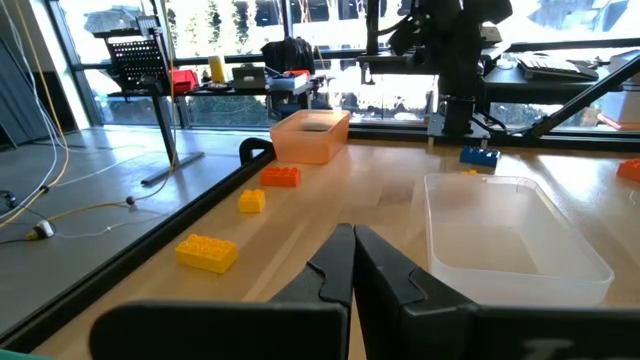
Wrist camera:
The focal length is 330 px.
Query: Looking at the image, how far left or right of the fingertips is the yellow block @ (205, 253)?
A. 0.143 m to the right
B. 0.143 m to the left
Result: B. 0.143 m to the left
Query: Forward gap along the gripper's pointing direction between gripper tips and the yellow block @ (205, 253)?
A. 0.132 m
B. 0.218 m
C. 0.360 m
D. 0.594 m
Result: B. 0.218 m
Query: In the gripper's own coordinates, how far up or down is the yellow block @ (205, 253) from its approach axis?
A. 0.142 m down
B. 0.142 m up
Result: A. 0.142 m down
